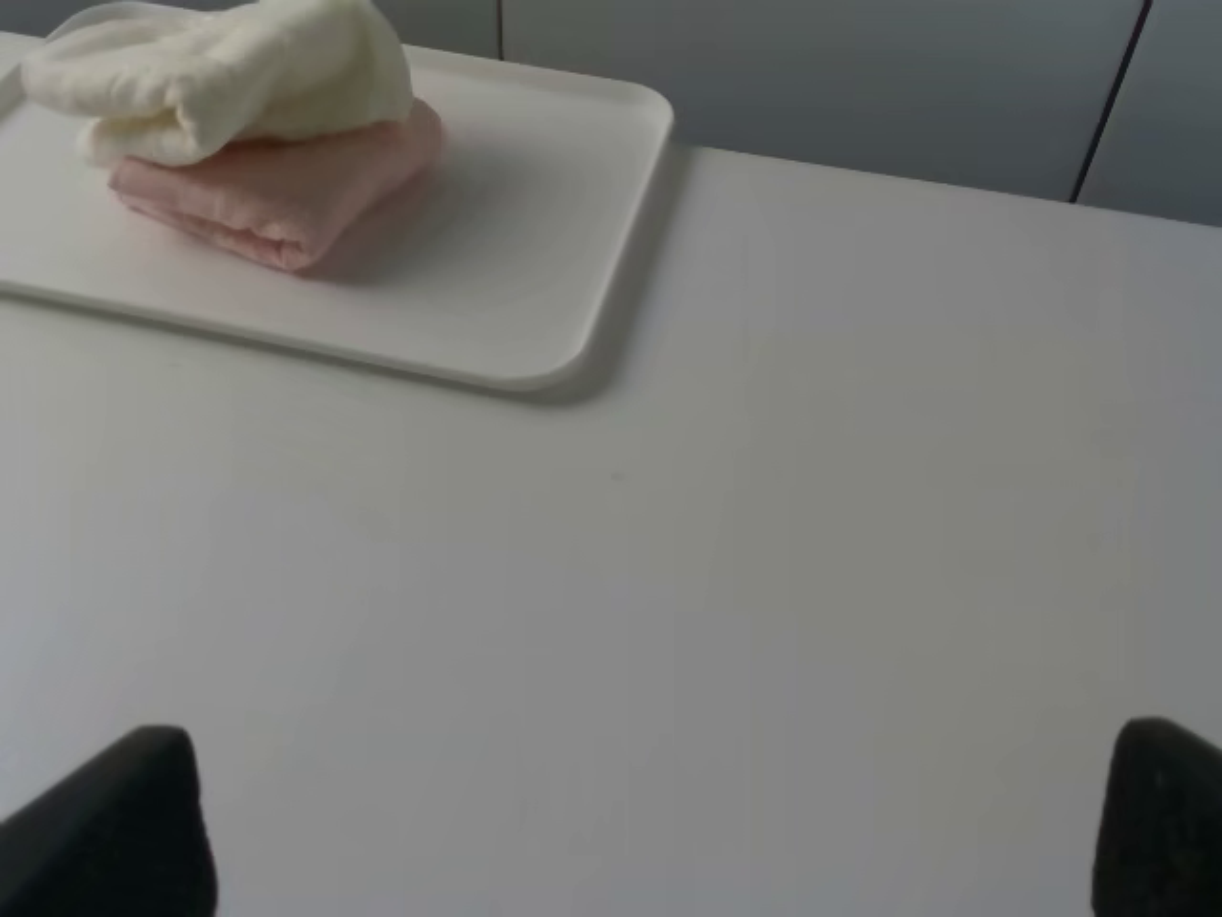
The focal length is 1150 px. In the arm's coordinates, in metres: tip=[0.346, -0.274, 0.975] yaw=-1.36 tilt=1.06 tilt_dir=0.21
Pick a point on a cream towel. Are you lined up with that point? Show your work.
Cream towel: at (176, 86)
Going straight down, the gripper lands: below the image
Gap right in the image ≈ -0.178 m
Gap up in the image ≈ 0.363 m
Image right, in the arm's axes = (cos(yaw), sin(yaw)) = (cos(-1.36), sin(-1.36)) = (0.209, -0.978)
Image up, in the arm's axes = (-sin(yaw), cos(yaw)) = (0.978, 0.209)
Move = gap right × image right + gap up × image up = -0.178 × (0.209, -0.978) + 0.363 × (0.978, 0.209) = (0.318, 0.250) m
Target = tip + move = (0.346, -0.274) + (0.318, 0.250) = (0.664, -0.024) m
Distance to move = √(0.318² + 0.250²) = 0.405 m
Lined up (within 0.02 m)? 0.405 ≥ 0.02, so no
